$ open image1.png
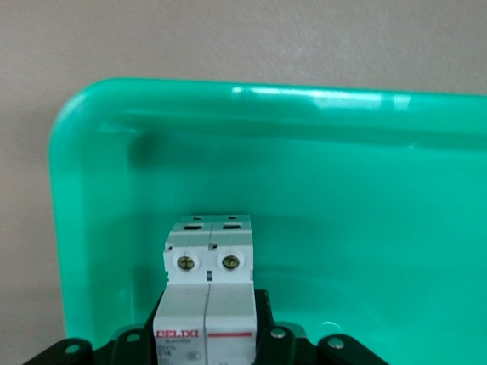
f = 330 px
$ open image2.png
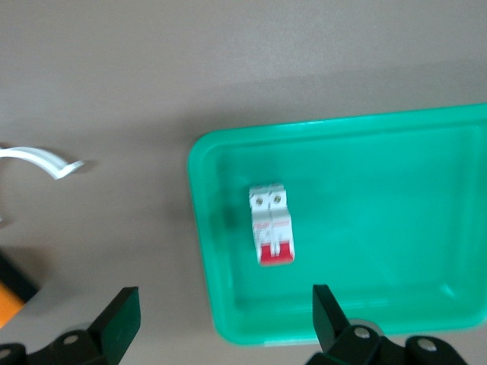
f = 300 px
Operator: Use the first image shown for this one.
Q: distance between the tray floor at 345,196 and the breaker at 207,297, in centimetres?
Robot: 8.3 cm
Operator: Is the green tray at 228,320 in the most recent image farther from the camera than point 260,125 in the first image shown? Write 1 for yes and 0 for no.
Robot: 1
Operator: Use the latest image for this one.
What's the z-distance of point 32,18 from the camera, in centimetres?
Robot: 27.4 cm
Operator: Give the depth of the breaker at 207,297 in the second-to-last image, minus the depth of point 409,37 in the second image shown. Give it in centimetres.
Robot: -15.2 cm
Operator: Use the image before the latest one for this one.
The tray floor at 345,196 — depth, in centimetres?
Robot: 16.2 cm
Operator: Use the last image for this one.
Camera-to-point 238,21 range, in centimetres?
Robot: 27.3 cm
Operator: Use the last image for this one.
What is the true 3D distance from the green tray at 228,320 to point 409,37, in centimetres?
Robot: 36.1 cm
